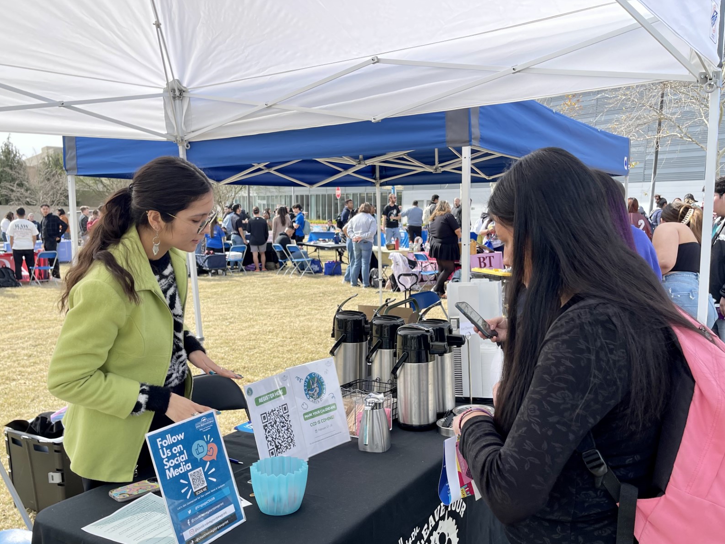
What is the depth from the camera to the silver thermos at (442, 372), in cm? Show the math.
Edge pixels: (429, 318), (450, 412)
Real size parallel to the image plane ≈ 33.7 cm
Apparent size = sqrt((450 - 429)^2 + (412 - 318)^2) = 96 px
Focal length ≈ 580 px
Distance = focal length * real size / apparent size = 580 * 33.7 / 96 = 203.6 cm
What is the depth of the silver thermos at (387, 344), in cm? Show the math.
Edge pixels: (388, 314), (375, 379)
Real size parallel to the image plane ≈ 23.7 cm
Apparent size = sqrt((388 - 375)^2 + (379 - 314)^2) = 66 px
Distance = focal length * real size / apparent size = 580 * 23.7 / 66 = 208.3 cm
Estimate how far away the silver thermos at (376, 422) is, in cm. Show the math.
Edge pixels: (374, 392), (373, 452)
Real size parallel to the image plane ≈ 18.2 cm
Apparent size = sqrt((374 - 373)^2 + (452 - 392)^2) = 60 px
Distance = focal length * real size / apparent size = 580 * 18.2 / 60 = 175.9 cm
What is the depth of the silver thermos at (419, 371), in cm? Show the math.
Edge pixels: (422, 328), (408, 429)
Real size parallel to the image plane ≈ 33.3 cm
Apparent size = sqrt((422 - 408)^2 + (429 - 328)^2) = 102 px
Distance = focal length * real size / apparent size = 580 * 33.3 / 102 = 189.4 cm
